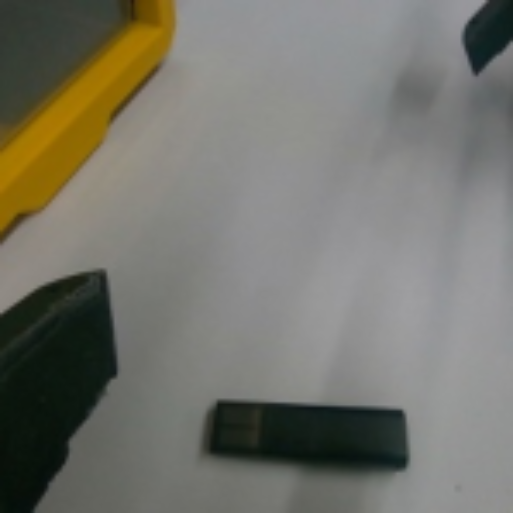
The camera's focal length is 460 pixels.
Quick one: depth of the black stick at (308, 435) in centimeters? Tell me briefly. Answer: Roughly 14.3 centimeters from the viewpoint.
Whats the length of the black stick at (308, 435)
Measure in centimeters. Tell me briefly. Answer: Roughly 6.0 centimeters.
